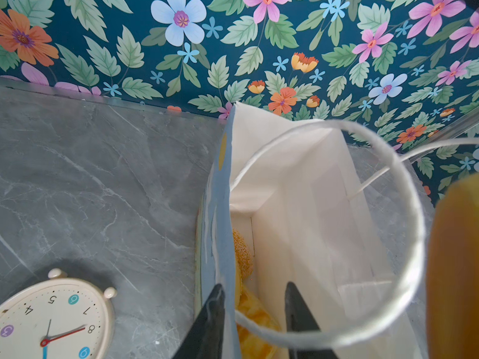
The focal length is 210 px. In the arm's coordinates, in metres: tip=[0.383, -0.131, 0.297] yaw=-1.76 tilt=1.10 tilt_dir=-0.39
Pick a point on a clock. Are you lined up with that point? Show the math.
Clock: at (56, 319)
Going straight down, the gripper lands at: (188, 318)
Offset right in the picture ≈ -0.153 m
Offset up in the picture ≈ -0.003 m
Picture right, in the arm's axes = (cos(yaw), sin(yaw)) = (cos(-1.76), sin(-1.76)) = (-0.188, -0.982)
Picture up, in the arm's axes = (-sin(yaw), cos(yaw)) = (0.982, -0.188)
Move = offset right × picture right + offset up × picture up = -0.153 × (-0.188, -0.982) + (-0.003) × (0.982, -0.188) = (0.026, 0.151) m
New position = tip + move = (0.383, -0.131) + (0.026, 0.151) = (0.409, 0.020) m
Distance to move = √(0.026² + 0.151²) = 0.153 m
Lined up (within 0.02 m)? 0.153 ≥ 0.02, so no
